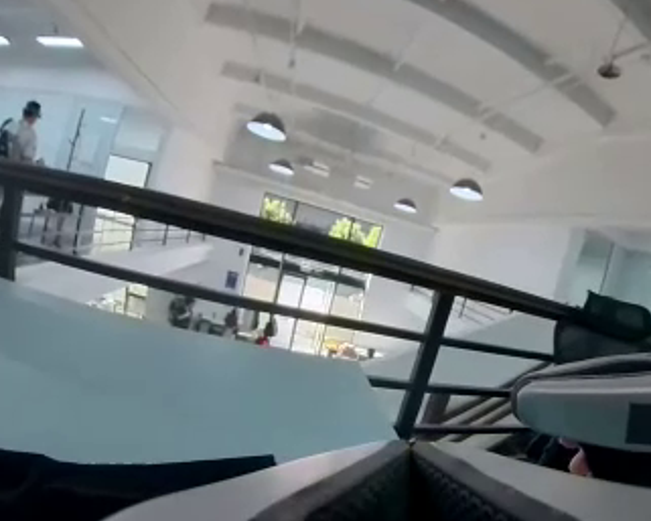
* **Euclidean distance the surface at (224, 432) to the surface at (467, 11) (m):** 4.1
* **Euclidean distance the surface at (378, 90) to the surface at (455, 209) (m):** 3.1
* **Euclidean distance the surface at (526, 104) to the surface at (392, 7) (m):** 2.4
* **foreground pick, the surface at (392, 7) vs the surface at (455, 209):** surface at (392, 7)
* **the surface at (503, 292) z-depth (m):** 0.9
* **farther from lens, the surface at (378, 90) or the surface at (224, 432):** surface at (378, 90)
